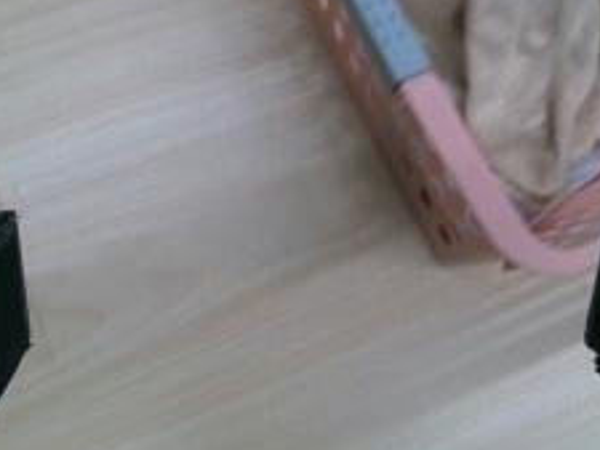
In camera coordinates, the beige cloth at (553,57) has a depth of 20cm.
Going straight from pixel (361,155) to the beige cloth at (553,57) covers 8cm.
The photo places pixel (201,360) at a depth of 23cm.
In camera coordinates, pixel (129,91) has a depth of 24cm.
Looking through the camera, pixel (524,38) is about 20cm away.
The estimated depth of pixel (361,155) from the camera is 25cm.
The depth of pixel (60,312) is 22cm.
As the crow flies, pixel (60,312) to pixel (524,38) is 20cm.
